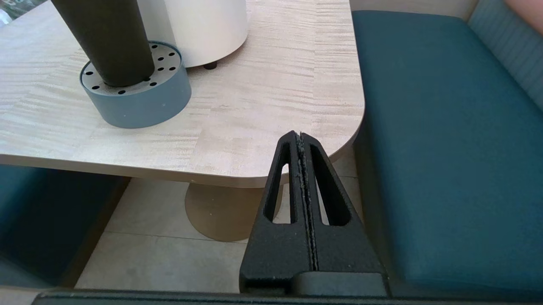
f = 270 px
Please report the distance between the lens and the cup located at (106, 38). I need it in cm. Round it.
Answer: 27 cm
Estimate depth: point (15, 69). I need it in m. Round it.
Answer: 0.42 m
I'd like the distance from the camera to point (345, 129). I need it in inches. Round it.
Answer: 13 in
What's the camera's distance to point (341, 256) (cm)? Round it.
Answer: 7 cm
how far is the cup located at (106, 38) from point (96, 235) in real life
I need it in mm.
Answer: 982 mm
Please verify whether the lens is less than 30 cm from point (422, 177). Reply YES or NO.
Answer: NO
